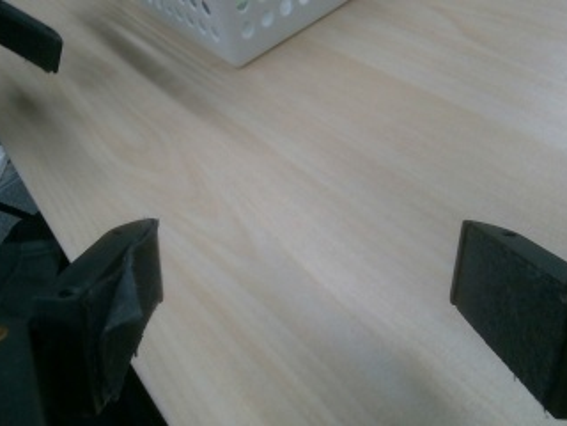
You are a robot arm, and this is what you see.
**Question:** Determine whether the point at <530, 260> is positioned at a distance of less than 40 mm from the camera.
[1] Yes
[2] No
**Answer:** 2

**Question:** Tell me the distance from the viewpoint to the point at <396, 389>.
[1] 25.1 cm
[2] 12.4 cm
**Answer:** 2

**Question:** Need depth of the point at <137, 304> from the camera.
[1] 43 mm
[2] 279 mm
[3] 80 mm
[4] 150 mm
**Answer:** 3

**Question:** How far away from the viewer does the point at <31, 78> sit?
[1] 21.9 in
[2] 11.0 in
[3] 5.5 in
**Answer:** 2

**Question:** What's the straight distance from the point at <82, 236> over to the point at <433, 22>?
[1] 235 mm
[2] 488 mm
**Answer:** 1

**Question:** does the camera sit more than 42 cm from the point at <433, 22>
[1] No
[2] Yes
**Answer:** 1

